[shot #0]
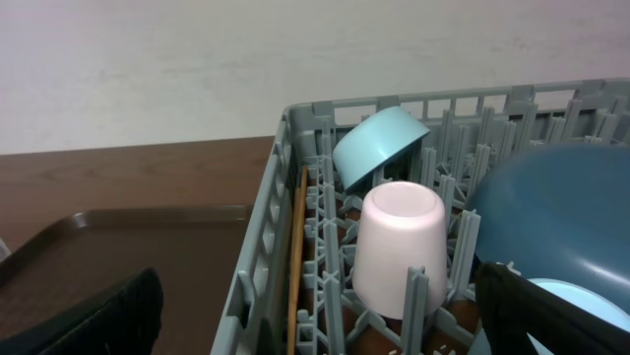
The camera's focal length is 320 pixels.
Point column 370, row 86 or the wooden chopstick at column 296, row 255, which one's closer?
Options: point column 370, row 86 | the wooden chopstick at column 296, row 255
the wooden chopstick at column 296, row 255
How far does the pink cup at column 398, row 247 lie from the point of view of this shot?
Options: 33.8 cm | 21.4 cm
21.4 cm
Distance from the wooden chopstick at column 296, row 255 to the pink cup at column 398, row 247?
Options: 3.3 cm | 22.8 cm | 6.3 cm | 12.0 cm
12.0 cm
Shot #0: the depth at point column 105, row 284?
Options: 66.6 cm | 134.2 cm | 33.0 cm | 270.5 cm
33.0 cm
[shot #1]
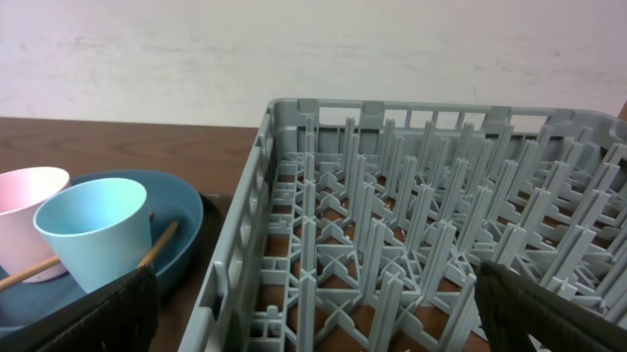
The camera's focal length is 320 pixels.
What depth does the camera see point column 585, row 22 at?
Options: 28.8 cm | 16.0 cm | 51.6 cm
51.6 cm
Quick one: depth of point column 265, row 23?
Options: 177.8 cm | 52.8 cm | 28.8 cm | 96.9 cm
52.8 cm
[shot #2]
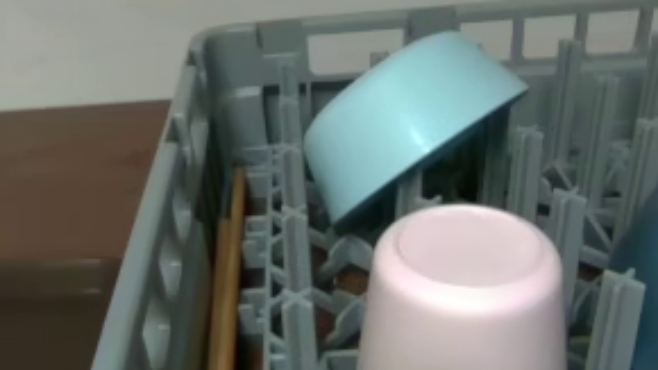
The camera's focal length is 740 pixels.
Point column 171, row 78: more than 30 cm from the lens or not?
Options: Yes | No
Yes
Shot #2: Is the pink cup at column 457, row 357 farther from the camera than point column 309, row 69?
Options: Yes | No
No
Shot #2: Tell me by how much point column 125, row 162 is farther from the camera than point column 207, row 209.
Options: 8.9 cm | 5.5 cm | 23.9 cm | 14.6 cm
14.6 cm
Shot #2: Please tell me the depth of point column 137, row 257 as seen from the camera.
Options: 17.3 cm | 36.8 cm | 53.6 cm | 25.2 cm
25.2 cm
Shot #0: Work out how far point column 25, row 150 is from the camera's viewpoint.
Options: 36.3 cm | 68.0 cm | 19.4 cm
68.0 cm
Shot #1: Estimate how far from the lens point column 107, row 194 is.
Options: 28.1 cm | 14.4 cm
28.1 cm
